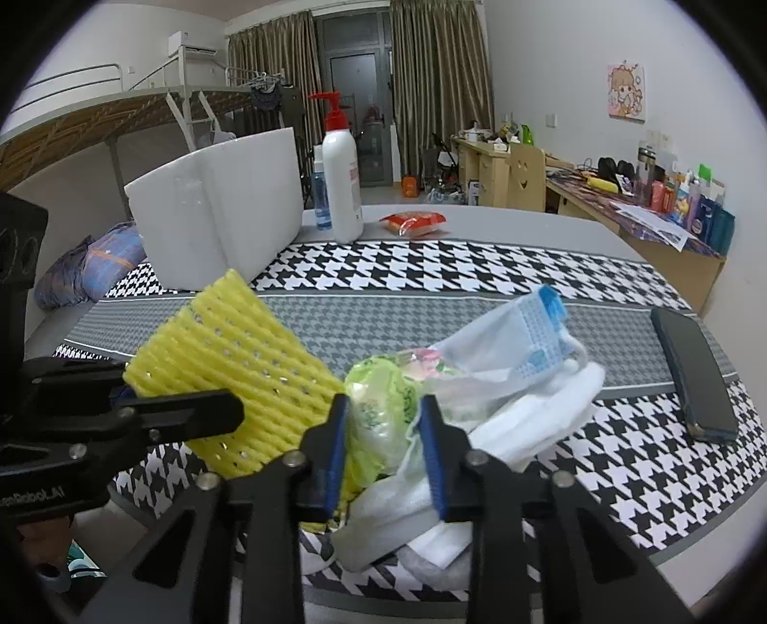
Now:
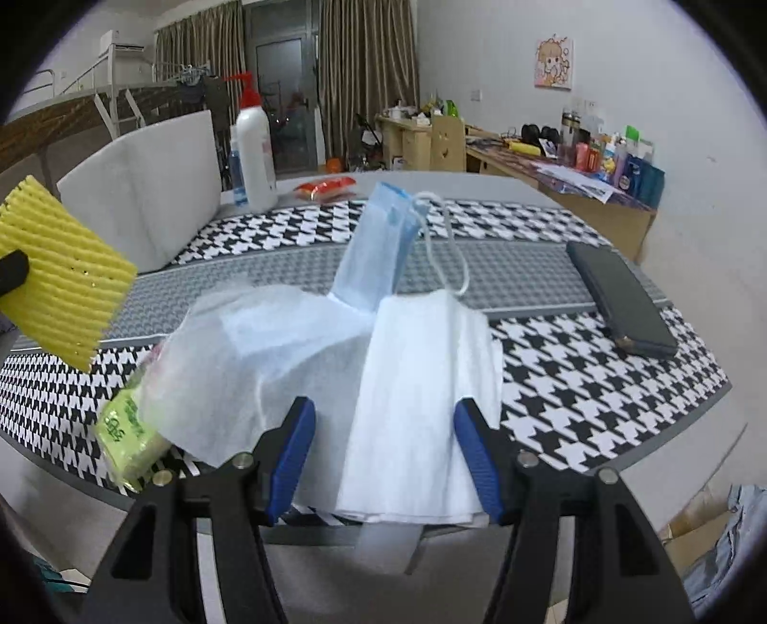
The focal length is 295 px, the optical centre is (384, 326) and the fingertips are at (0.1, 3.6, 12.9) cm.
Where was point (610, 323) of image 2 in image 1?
[684, 406]
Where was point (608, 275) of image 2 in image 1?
[688, 350]
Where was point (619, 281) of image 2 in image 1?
[697, 357]
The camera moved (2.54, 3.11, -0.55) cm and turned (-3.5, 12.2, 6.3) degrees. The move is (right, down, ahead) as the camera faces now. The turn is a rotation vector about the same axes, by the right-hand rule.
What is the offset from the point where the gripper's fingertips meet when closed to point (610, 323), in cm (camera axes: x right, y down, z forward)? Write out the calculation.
In image 1: (684, 406)
Lens distortion: too large to triangulate
Estimated depth ≈ 17.9 cm
Right of the camera ≈ 17.5 cm
Down from the camera ≈ -0.3 cm
From the fingertips = (right, down, depth) - fingertips = (17.5, -0.3, 17.9) - (0.1, 3.6, 12.9) = (17.4, -3.9, 5.0) cm
Between the fingers? no
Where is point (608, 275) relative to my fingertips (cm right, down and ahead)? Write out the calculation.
In image 1: (688, 350)
Lens distortion: too large to triangulate
Estimated depth ≈ 21.9 cm
Right of the camera ≈ 21.6 cm
Down from the camera ≈ -4.9 cm
From the fingertips = (right, down, depth) - fingertips = (21.6, -4.9, 21.9) - (0.1, 3.6, 12.9) = (21.5, -8.5, 9.0) cm
Between the fingers? no
